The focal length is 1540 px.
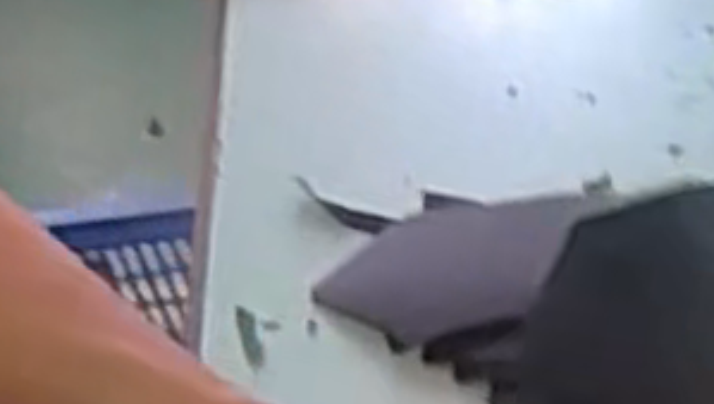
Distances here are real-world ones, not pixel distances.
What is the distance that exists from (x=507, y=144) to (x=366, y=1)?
0.13 meters

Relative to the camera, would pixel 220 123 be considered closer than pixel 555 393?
No

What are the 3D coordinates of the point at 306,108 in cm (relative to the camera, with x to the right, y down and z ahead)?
(-2.4, -4.5, 74.0)

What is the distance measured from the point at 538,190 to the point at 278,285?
0.12 metres

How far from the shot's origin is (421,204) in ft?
2.25

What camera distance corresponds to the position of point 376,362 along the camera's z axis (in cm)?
64.0

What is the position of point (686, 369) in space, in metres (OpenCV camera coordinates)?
(0.127, 0.065, 0.587)

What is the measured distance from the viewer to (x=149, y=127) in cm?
189.3

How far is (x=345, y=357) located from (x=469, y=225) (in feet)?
0.27

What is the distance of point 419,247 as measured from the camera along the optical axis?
67.1 centimetres

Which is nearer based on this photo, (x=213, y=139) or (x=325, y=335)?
(x=325, y=335)

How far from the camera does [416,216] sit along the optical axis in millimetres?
685

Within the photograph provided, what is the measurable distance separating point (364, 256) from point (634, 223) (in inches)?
4.94

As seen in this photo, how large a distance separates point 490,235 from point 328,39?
0.17m

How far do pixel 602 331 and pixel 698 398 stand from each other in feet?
0.15

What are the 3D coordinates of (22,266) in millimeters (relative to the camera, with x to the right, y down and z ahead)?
(-92, 18, 432)

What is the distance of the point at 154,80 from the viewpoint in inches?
77.05

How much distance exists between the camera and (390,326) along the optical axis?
0.64m

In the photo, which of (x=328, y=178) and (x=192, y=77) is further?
(x=192, y=77)

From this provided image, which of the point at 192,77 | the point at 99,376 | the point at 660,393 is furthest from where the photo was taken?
the point at 192,77

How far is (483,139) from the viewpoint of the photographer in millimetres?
709

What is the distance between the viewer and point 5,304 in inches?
16.77

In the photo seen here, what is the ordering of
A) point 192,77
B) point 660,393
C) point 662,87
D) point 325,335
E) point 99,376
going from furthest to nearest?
point 192,77
point 662,87
point 325,335
point 660,393
point 99,376
